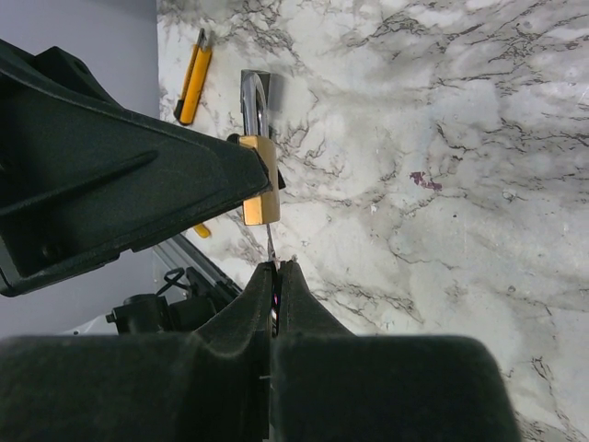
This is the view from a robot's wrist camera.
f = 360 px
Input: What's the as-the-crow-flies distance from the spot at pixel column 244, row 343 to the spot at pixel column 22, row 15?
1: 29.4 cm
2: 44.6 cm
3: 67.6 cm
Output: 3
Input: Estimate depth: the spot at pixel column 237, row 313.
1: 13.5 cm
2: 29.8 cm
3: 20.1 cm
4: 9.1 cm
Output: 4
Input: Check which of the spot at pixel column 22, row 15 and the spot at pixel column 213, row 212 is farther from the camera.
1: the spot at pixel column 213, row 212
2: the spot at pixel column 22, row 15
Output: 2
